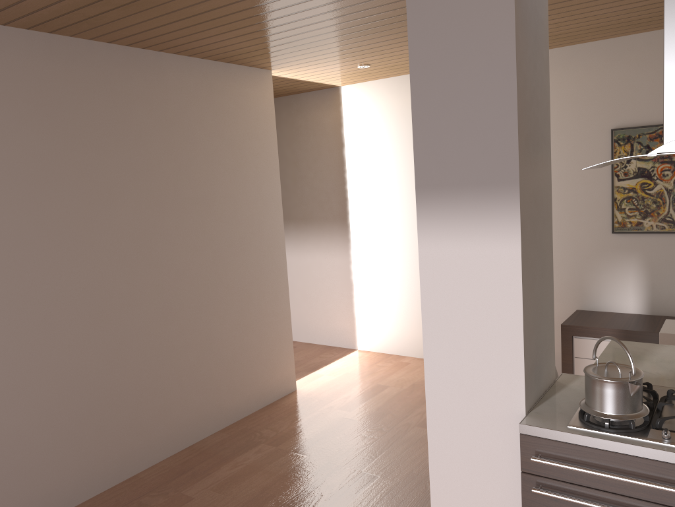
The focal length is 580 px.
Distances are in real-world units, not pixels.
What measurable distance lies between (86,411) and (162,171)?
5.17ft

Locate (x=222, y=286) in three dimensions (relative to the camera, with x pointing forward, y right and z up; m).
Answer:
(4.35, -0.86, -0.25)

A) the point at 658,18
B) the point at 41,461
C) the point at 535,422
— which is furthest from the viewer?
the point at 658,18

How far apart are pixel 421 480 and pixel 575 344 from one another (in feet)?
5.52

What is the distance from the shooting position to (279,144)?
6.37 m

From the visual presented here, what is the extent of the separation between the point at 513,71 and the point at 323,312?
4624mm

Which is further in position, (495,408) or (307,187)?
(307,187)

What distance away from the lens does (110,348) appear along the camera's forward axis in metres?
3.59

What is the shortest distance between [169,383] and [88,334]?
73cm

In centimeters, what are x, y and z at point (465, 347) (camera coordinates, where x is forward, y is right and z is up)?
(221, 48, -36)

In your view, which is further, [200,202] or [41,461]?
[200,202]

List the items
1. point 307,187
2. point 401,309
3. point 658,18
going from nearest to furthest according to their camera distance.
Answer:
1. point 658,18
2. point 401,309
3. point 307,187

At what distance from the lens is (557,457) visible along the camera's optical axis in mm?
1986

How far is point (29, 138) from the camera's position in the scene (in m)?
3.17

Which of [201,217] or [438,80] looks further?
[201,217]

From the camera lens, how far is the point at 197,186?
163 inches

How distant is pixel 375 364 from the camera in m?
5.63

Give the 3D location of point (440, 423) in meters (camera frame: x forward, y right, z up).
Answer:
(2.32, 0.41, -0.67)

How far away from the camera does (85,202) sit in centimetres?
344

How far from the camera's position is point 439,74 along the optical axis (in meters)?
2.12

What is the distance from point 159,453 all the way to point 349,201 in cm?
306

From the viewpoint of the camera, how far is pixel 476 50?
6.65 ft

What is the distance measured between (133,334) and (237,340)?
3.10 feet
